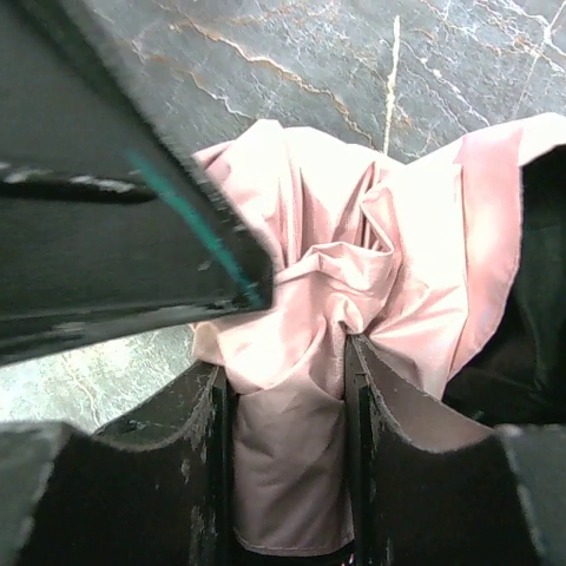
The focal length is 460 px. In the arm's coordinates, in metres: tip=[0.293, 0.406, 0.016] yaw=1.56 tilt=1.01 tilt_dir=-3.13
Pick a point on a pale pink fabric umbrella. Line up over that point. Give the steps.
Pale pink fabric umbrella: at (326, 271)
Where the gripper would land: (293, 339)
Error right in the image ≈ 0.011 m
Error up in the image ≈ 0.017 m
Image right, in the arm's axes = (cos(yaw), sin(yaw)) = (cos(1.56), sin(1.56)) = (0.011, 1.000)
Image up, in the arm's axes = (-sin(yaw), cos(yaw)) = (-1.000, 0.011)
Move = error right × image right + error up × image up = 0.011 × (0.011, 1.000) + 0.017 × (-1.000, 0.011) = (-0.017, 0.011) m
New position = tip + move = (0.293, 0.406) + (-0.017, 0.011) = (0.276, 0.417) m
Length of the move = √((-0.017)² + 0.011²) = 0.02025 m
Lined up already (within 0.02 m)? 0.02025 ≥ 0.02, so no
